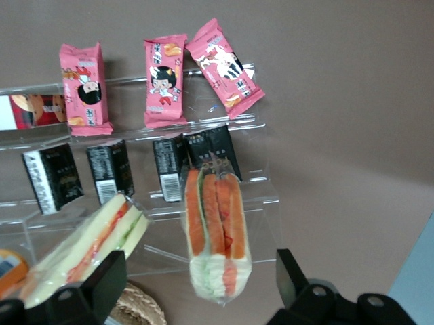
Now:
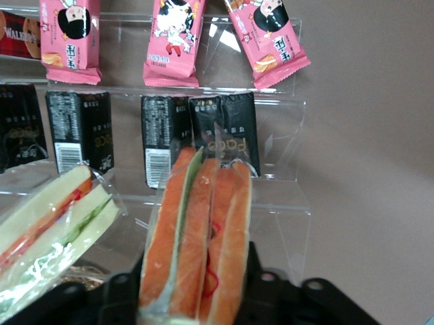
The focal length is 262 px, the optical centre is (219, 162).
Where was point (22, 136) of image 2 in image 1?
[67, 181]
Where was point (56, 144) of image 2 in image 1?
[97, 183]
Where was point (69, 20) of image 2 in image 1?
[86, 92]
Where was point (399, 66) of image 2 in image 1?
[332, 83]
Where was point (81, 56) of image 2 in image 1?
[98, 115]
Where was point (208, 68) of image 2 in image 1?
[191, 107]
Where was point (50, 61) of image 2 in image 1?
[75, 122]
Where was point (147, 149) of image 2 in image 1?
[161, 176]
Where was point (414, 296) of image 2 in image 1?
[384, 256]
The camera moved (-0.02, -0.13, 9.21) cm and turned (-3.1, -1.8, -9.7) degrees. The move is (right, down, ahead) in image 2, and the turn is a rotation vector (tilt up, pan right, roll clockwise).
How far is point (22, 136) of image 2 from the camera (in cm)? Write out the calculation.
Same point in image 1: (67, 181)
Lens distortion: small
With the camera's turn undone = (67, 181) rotated by (3.1, 1.8, 9.7) degrees = (78, 142)
Shift in x = 78 - 22 = 56 px
Pixels from centre = 78 - 219 = -141 px
Depth = (focal length · move right - pixels from centre · move ahead) / shift = (262 · (-0.02) - (-141) · 9.21) / 56 = (-5.24 - (-1298.61)) / 56 = 1293.37 / 56 = 23.1 cm
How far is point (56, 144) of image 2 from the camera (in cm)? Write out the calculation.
Same point in image 1: (97, 183)
Lens distortion: small
With the camera's turn undone = (97, 183) rotated by (3.1, 1.8, 9.7) degrees = (106, 149)
Shift in x = 106 - 56 = 50 px
Pixels from centre = 106 - 219 = -113 px
Depth = (focal length · move right - pixels from centre · move ahead) / shift = (262 · (-0.02) - (-113) · 9.21) / 50 = (-5.24 - (-1040.73)) / 50 = 1035.49 / 50 = 20.7 cm
